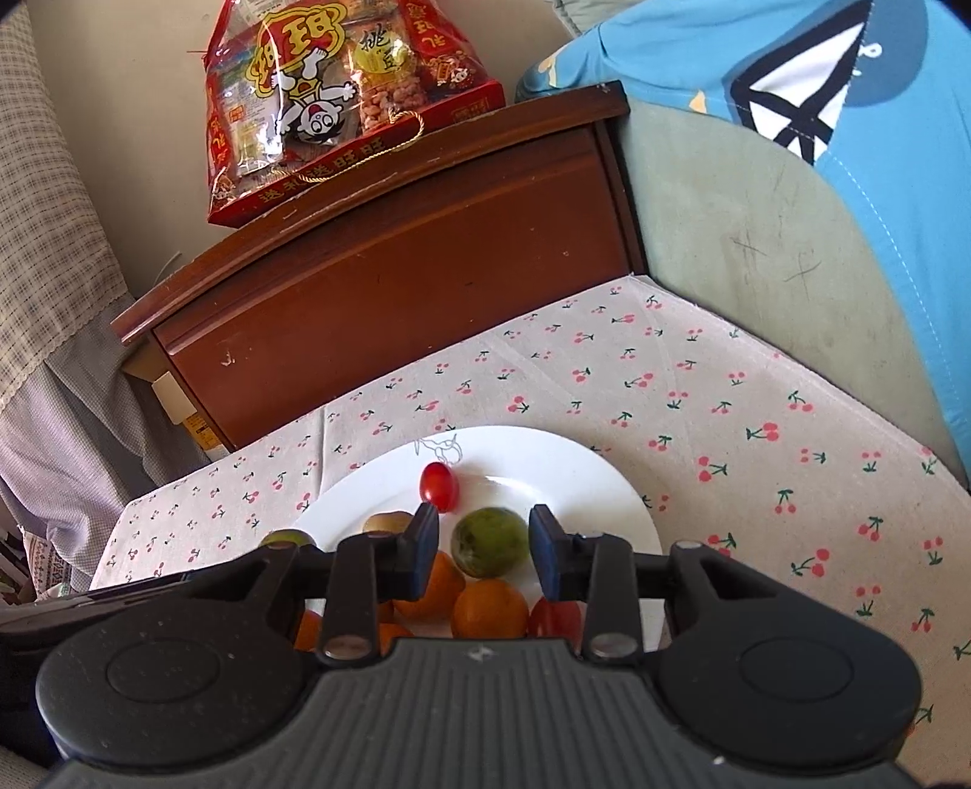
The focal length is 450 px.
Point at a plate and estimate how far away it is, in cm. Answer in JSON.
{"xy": [514, 470], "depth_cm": 22.7}
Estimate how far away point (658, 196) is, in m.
0.305
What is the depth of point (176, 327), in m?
0.342
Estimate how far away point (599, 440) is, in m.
0.235
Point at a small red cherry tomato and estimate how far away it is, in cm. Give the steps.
Position in the image: (436, 486)
Edge pixels: (419, 487), (458, 487)
Span in the image = 458 − 419 = 39 px
Actual span ≈ 2.0 cm
Depth = focal length × actual span / span in the image = 450 × 2.0 / 39 = 23.1 cm
